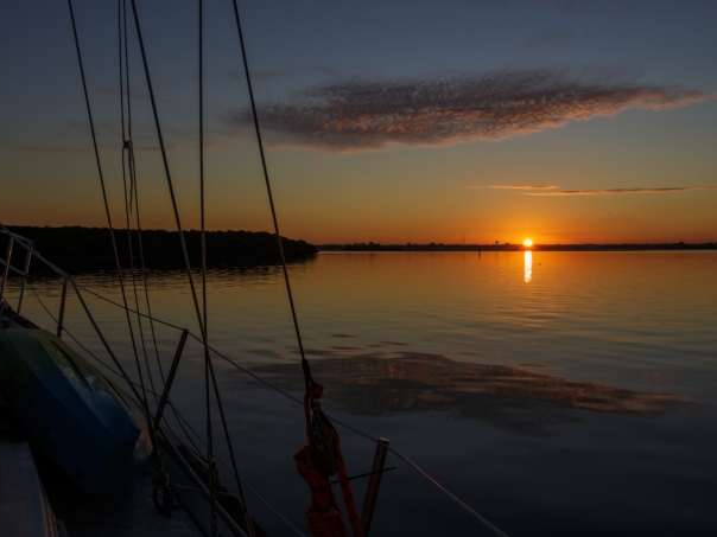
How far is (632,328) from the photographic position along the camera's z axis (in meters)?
19.0

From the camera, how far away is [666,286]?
121 feet

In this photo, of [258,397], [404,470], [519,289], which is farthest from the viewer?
[519,289]

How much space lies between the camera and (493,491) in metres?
6.90

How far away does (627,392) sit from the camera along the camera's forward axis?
1104 cm

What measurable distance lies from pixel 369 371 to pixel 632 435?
18.8 ft

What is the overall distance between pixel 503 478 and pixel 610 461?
1.48 meters

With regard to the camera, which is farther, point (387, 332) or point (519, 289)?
point (519, 289)

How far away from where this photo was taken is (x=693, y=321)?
66.9 feet

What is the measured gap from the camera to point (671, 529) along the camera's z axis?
19.4 feet

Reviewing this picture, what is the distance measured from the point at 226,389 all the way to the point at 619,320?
1457 centimetres

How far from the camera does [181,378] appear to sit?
12.6 metres

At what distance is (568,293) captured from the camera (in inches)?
1313

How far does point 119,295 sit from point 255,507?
2794cm

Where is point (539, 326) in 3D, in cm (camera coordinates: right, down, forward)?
(580, 187, 2000)

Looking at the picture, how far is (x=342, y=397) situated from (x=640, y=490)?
214 inches

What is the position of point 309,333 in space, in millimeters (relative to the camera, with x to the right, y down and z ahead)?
(-1476, 1970, 19054)

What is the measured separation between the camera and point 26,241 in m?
10.9

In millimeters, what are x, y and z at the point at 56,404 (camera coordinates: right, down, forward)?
(-2282, 1034, 4859)

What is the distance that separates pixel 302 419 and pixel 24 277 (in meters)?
4.91

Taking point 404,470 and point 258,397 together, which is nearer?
point 404,470

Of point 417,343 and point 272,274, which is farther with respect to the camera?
point 272,274

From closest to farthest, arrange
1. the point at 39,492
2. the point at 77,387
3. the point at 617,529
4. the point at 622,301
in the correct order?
the point at 39,492, the point at 77,387, the point at 617,529, the point at 622,301
